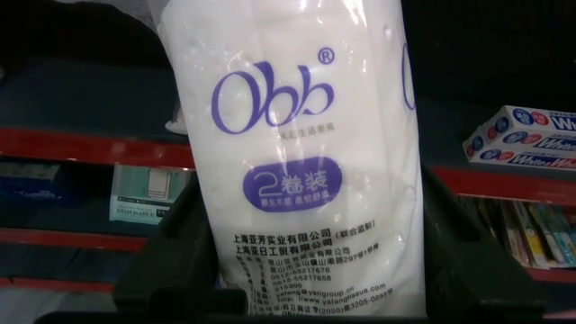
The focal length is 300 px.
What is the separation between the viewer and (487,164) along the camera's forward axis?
1.364 ft

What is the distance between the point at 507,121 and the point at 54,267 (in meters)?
1.34

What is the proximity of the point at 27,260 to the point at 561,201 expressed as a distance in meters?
1.47

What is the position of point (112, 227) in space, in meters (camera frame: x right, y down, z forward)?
(-0.430, 0.150, 0.724)

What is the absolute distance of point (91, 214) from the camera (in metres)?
0.74

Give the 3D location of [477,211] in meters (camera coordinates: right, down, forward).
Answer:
(0.520, 0.122, 0.799)

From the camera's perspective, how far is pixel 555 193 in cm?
42.3

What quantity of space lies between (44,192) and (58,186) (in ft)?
0.17

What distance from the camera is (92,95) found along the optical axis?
418 millimetres

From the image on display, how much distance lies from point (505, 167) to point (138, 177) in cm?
74.7

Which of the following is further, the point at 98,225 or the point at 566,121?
the point at 98,225

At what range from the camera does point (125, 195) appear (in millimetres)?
724

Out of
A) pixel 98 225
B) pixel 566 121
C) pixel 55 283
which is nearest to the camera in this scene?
pixel 566 121

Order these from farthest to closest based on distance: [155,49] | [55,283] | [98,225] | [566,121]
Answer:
[55,283] > [98,225] > [155,49] > [566,121]

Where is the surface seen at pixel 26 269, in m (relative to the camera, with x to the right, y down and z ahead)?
(-0.906, 0.357, 1.019)

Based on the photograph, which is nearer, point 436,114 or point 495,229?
point 436,114

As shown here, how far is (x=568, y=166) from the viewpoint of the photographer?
41.2 cm

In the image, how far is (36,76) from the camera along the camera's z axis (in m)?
0.43

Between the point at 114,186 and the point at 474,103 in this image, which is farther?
the point at 114,186

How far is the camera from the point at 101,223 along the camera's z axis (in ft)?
2.38

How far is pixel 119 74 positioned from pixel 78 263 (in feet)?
2.94

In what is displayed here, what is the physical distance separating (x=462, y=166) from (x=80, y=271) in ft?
3.93

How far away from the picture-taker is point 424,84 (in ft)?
1.59
